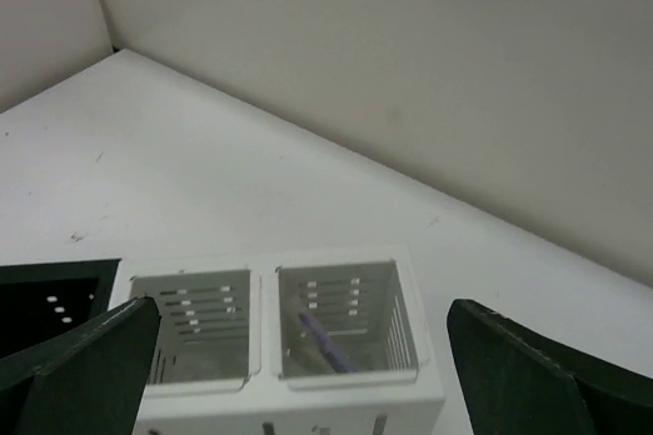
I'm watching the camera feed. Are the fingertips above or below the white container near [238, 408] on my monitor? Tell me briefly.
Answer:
In the picture, the fingertips are above the white container near [238, 408].
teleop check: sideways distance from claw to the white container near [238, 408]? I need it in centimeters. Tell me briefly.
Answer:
Roughly 3 centimetres to the left for the white container.
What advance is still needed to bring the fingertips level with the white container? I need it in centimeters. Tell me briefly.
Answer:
2 centimetres forward.
